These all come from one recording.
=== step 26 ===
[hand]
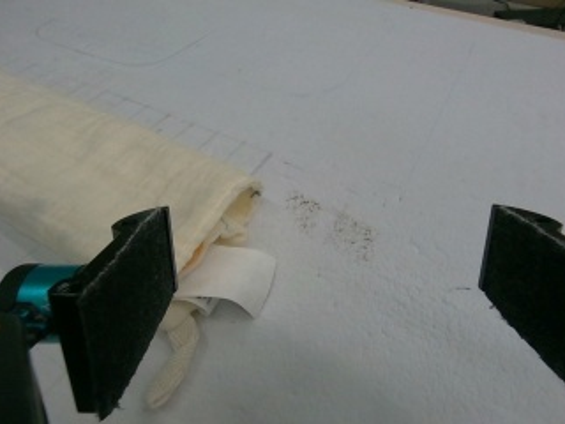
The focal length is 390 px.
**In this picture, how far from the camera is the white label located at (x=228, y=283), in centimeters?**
16.0 cm

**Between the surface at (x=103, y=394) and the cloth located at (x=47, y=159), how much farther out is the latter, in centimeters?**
12.1 cm

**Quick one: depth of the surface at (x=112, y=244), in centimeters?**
8.0 cm

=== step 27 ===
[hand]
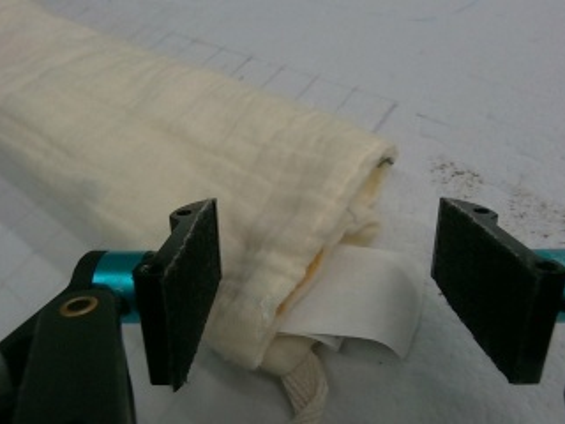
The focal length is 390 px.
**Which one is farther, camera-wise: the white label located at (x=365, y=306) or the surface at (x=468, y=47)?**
the surface at (x=468, y=47)

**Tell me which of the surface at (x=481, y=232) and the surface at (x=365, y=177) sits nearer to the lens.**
the surface at (x=481, y=232)

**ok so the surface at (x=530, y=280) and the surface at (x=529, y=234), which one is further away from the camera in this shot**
the surface at (x=529, y=234)

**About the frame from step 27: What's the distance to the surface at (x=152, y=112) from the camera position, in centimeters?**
13.5 cm

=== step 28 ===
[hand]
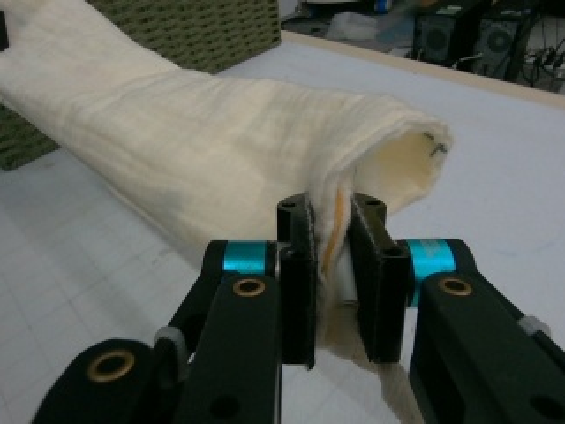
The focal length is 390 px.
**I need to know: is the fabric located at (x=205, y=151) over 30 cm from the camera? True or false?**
false

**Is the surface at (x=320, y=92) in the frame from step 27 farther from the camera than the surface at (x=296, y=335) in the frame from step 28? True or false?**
true

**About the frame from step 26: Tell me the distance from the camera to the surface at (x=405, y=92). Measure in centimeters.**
26.6 cm

